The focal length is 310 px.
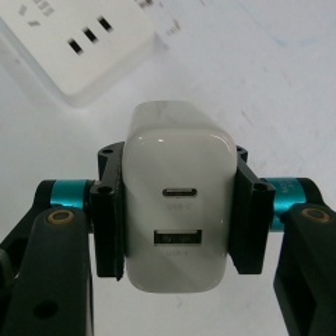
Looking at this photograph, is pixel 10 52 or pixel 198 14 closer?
pixel 10 52

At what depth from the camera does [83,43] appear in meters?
0.218

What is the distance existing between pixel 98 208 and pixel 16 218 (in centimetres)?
18.1

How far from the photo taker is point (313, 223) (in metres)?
0.073

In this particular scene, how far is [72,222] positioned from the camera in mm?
70

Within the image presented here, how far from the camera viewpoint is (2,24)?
0.241m

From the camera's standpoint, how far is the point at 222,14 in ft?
0.868

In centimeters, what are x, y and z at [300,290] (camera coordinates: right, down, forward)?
(3.0, 2.8, 7.2)

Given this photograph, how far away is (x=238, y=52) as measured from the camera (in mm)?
263

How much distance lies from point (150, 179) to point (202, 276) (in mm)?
38

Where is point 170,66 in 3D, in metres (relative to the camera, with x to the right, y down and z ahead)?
(0.001, -0.085, 0.254)

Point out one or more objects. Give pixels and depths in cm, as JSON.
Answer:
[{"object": "white USB charger", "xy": [179, 203], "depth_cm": 9.2}, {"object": "strip", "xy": [74, 48], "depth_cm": 21.7}]

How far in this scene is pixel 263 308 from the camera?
243 mm

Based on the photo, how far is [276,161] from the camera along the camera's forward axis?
0.841ft

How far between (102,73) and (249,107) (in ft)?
0.403

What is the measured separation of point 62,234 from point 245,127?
0.215 m

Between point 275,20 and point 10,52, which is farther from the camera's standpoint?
point 275,20

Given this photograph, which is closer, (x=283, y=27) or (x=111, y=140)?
(x=111, y=140)
